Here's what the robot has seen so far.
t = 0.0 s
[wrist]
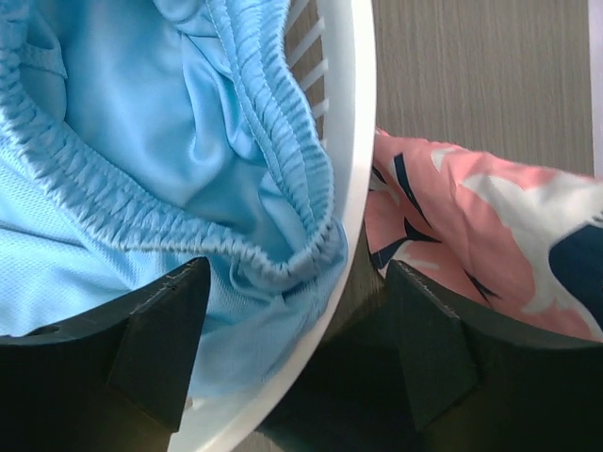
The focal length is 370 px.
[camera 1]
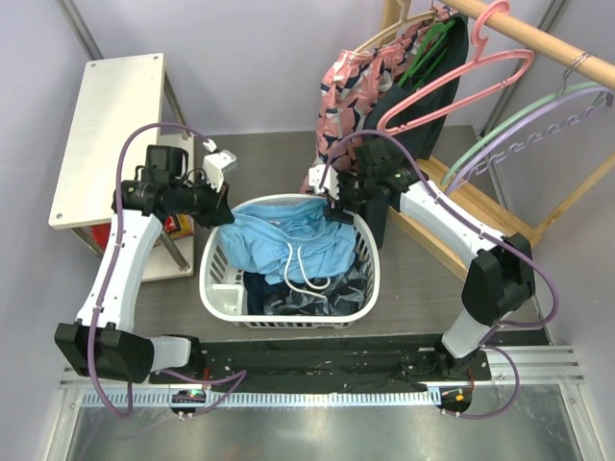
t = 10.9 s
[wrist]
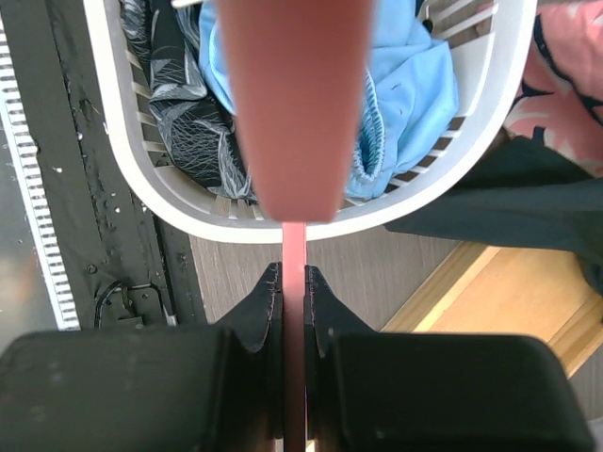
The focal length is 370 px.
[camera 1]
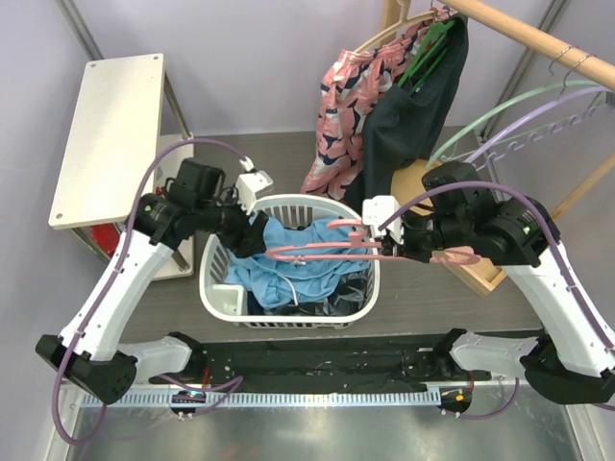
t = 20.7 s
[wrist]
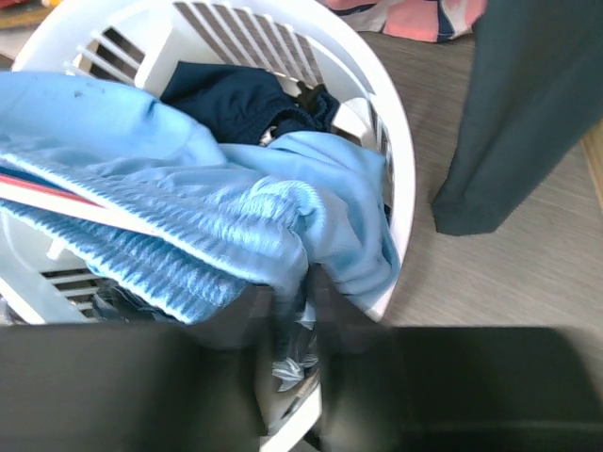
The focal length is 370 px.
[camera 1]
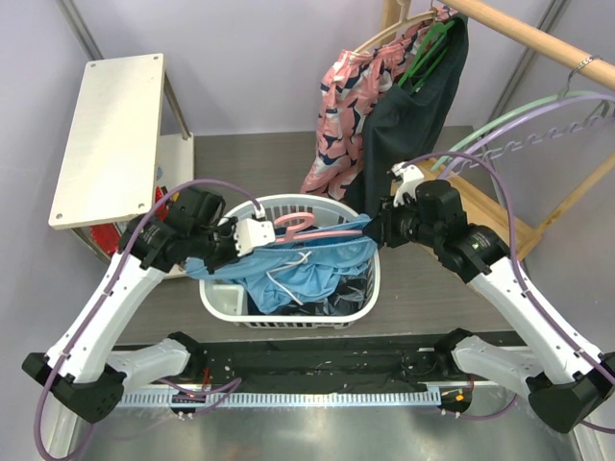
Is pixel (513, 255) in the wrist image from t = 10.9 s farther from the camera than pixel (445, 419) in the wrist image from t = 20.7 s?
Yes.

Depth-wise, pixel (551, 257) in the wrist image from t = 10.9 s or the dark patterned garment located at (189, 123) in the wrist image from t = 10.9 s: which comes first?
dark patterned garment located at (189, 123) in the wrist image from t = 10.9 s

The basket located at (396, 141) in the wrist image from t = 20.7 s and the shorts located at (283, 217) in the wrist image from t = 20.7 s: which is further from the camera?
basket

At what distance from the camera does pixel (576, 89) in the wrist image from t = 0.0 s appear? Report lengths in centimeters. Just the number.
43

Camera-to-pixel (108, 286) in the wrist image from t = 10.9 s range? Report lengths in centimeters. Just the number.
42

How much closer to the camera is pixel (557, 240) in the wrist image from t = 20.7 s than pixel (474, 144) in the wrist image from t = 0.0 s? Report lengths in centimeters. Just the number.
6

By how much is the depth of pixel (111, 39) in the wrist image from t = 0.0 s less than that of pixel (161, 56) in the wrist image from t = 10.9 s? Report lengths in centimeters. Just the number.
10

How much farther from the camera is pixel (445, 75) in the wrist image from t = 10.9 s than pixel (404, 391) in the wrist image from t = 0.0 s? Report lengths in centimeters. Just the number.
5

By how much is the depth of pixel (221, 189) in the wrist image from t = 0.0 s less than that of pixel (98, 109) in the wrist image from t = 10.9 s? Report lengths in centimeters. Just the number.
19

